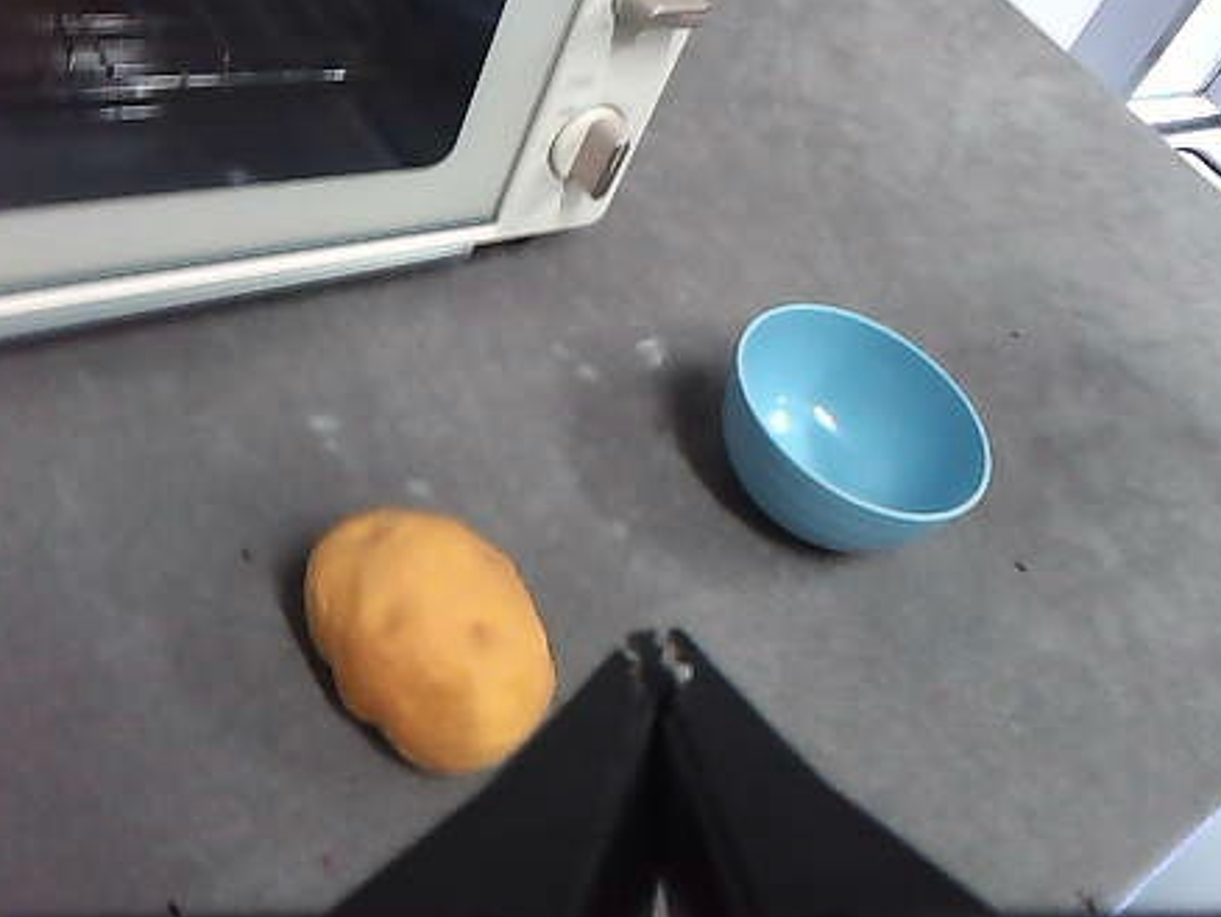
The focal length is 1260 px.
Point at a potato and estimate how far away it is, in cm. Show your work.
Position in the image: (430, 636)
Opposite edges: (332, 688), (524, 586)
Size in pixels = sqrt((524 - 332)^2 + (688 - 586)^2) = 217 px
True size ≈ 6.8 cm
Distance = focal length * true size / size in pixels = 1260 * 6.8 / 217 = 39.5 cm
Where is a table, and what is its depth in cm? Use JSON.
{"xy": [1080, 386], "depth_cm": 72.3}
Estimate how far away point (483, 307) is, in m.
0.571
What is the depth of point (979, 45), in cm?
102.2
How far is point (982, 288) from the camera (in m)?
0.756
